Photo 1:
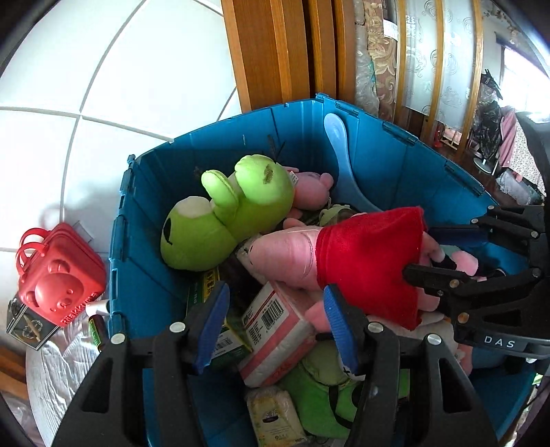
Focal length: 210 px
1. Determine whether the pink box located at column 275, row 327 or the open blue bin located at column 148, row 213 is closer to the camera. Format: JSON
{"answer": "pink box"}
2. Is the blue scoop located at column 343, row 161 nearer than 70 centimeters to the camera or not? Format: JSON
{"answer": true}
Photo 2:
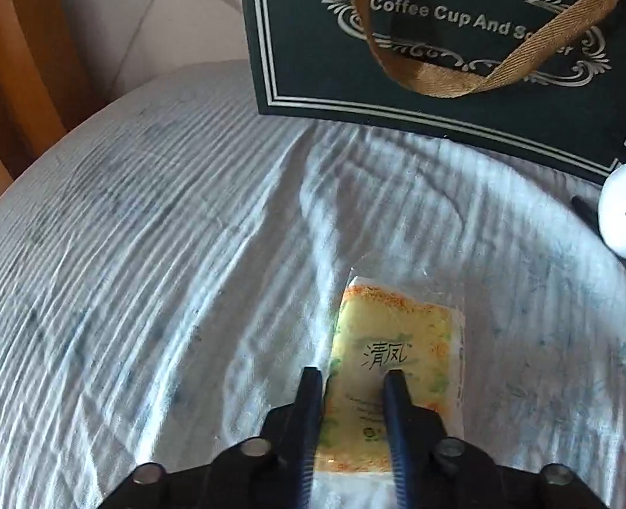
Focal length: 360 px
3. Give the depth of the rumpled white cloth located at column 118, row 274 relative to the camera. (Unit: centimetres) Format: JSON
{"answer_cm": 17.2}
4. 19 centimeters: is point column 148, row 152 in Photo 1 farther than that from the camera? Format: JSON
{"answer": true}
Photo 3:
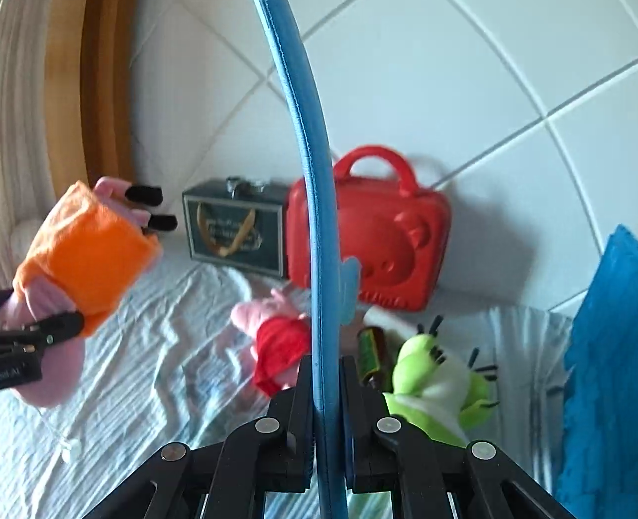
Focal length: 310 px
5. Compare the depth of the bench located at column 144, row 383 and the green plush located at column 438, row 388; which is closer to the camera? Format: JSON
{"answer": "green plush"}
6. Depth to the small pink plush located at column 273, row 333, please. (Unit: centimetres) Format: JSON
{"answer_cm": 45.2}
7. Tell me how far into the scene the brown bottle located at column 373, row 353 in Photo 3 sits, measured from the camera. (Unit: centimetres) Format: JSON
{"answer_cm": 50.4}
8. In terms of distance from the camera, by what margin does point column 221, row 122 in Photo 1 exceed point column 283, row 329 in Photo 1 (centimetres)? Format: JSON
{"answer_cm": 14.7}
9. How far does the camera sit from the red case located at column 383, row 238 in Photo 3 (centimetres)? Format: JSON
{"answer_cm": 56.0}
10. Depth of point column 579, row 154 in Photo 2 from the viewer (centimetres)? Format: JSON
{"answer_cm": 18.3}
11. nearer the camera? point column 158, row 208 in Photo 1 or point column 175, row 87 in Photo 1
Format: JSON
{"answer": "point column 158, row 208 in Photo 1"}
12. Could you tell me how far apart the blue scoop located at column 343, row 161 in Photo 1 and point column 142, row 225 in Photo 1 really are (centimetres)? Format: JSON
{"answer_cm": 34.8}
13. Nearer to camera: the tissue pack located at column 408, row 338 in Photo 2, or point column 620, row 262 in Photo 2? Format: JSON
{"answer": "tissue pack located at column 408, row 338 in Photo 2"}
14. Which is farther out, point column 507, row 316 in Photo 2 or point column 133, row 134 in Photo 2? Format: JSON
{"answer": "point column 133, row 134 in Photo 2"}
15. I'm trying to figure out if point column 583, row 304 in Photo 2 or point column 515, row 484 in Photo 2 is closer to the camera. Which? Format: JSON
{"answer": "point column 515, row 484 in Photo 2"}
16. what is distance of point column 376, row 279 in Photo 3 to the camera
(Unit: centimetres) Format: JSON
{"answer_cm": 59.9}
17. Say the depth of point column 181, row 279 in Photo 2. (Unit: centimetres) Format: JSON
{"answer_cm": 16.6}
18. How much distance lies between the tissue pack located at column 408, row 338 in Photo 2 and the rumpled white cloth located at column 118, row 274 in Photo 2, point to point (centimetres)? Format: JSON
{"answer_cm": 14.9}
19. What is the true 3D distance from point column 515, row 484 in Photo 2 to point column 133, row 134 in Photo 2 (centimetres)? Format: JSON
{"answer_cm": 31.6}
